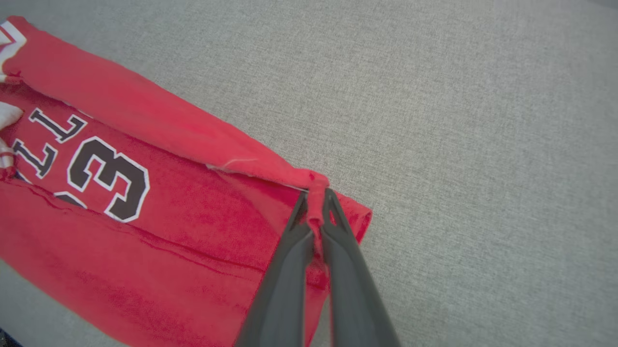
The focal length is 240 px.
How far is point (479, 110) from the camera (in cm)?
17.4
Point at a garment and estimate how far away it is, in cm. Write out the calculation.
Pixel: (148, 196)
Edge pixels: (63, 303), (176, 97)
Apparent span = √((176 − 63)² + (303 − 97)²) = 235 px
Physical span ≈ 16.7 cm
Depth = focal length × physical span ÷ apparent span = 240 × 16.7 ÷ 235 = 17.1 cm
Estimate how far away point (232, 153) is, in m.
0.158
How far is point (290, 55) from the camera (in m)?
0.200
